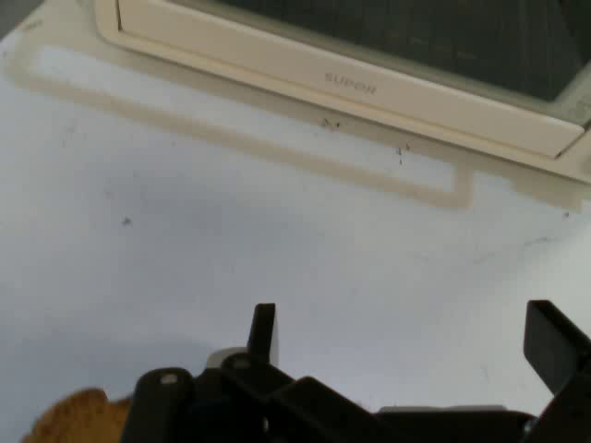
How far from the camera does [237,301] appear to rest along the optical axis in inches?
9.73

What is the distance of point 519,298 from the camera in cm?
27.7

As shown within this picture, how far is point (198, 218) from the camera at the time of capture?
0.868ft

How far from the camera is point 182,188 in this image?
0.271 meters

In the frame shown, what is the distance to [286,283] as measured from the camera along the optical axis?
25.6cm

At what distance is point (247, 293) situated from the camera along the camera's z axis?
25.0 centimetres
